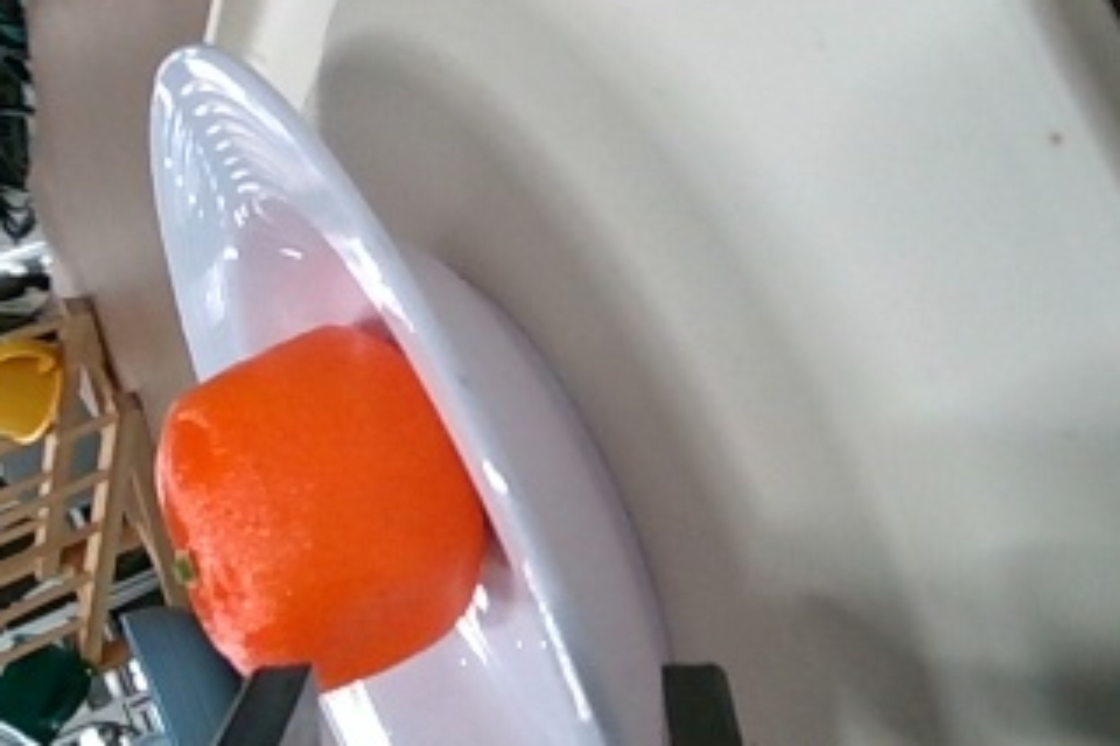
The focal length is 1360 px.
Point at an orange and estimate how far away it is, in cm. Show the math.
Position in the image: (320, 506)
Edges: (242, 361), (394, 664)
Size in pixels = sqrt((394 - 242)**2 + (664 - 361)**2) = 339 px
True size ~ 6.1 cm
Depth = focal length * true size / size in pixels = 1360 * 6.1 / 339 = 24.5 cm
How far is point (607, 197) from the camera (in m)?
0.20
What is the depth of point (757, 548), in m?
0.19
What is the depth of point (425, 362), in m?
0.17
